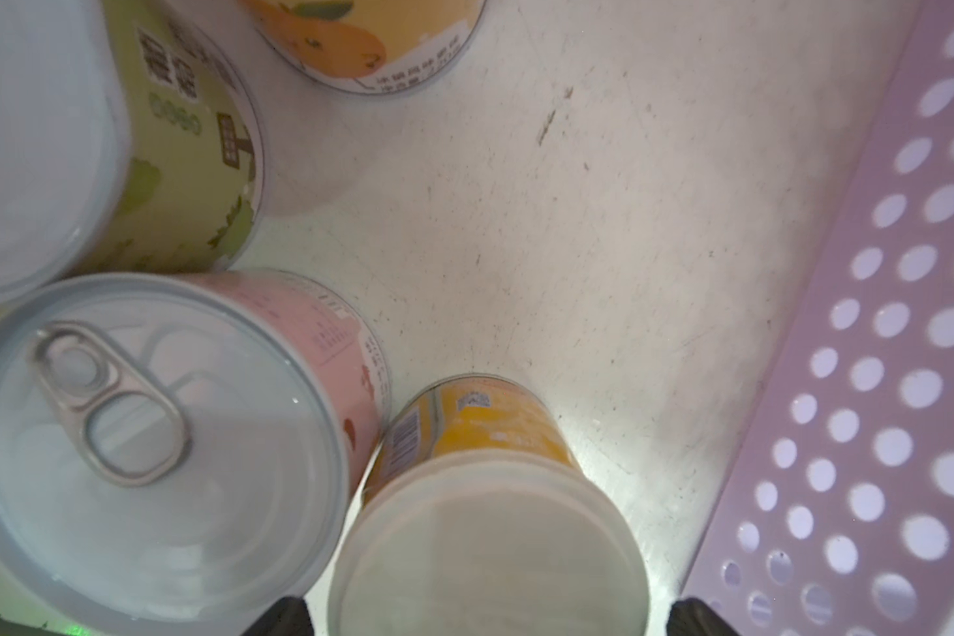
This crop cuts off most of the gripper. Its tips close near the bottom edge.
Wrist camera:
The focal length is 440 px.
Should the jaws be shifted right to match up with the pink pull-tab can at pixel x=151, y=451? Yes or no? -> no
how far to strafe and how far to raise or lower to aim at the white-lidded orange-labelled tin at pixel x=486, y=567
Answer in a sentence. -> Lining the jaws up with the white-lidded orange-labelled tin at pixel x=486, y=567 requires a translation of 0 mm to the right and 18 mm up.
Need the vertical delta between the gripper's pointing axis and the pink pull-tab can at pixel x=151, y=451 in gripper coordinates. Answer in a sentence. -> In the gripper frame, the vertical correction needed to align with the pink pull-tab can at pixel x=151, y=451 is 36 mm up.
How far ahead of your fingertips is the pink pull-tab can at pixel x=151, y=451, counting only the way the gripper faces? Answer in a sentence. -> Projected onto the approach axis, the distance from the fingertips to the pink pull-tab can at pixel x=151, y=451 comes to 9 mm.
